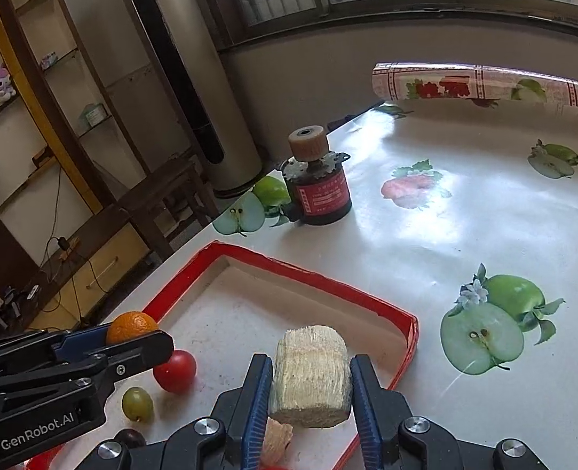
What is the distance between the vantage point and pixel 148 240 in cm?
158.9

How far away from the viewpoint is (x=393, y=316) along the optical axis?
192 mm

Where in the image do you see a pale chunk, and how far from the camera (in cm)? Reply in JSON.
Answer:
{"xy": [311, 375], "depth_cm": 10.5}

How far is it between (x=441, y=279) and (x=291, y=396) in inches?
6.80

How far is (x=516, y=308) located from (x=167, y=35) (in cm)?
185.4

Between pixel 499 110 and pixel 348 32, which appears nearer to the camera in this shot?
pixel 499 110

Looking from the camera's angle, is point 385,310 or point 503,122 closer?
point 385,310

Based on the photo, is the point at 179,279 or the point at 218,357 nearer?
the point at 218,357

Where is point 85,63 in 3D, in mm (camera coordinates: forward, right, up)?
(1429, -1165, 1023)

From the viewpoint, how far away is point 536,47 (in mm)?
733

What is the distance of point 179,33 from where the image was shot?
1448mm

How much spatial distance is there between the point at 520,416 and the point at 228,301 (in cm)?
24.1

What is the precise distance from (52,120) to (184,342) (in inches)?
72.86

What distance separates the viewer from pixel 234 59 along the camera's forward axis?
1.804 meters

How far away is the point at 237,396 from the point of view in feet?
0.294

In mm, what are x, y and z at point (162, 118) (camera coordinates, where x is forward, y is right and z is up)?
(1883, -797, 754)

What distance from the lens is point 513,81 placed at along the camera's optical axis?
303 millimetres

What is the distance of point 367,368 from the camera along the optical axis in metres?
0.103
